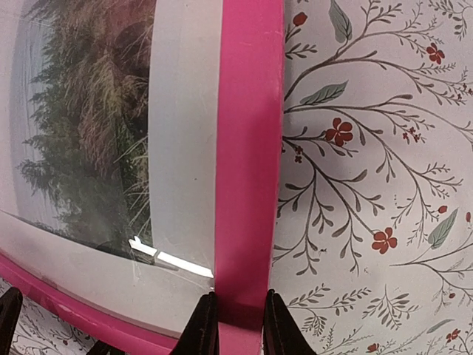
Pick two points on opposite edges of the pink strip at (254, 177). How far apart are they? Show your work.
Actual size: about 2.2 cm
Edge pixels: (216, 176), (278, 178)
Apparent size = sqrt((278 - 216)^2 + (178 - 176)^2) = 62 px
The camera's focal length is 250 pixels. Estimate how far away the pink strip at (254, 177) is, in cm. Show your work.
Depth = focal length * actual size / apparent size = 250 * 2.2 / 62 = 8.9 cm
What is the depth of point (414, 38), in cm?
11.4
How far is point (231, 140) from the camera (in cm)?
9.0
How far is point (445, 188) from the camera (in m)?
0.128
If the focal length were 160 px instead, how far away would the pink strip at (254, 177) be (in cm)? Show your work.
Depth = focal length * actual size / apparent size = 160 * 2.2 / 62 = 5.7 cm
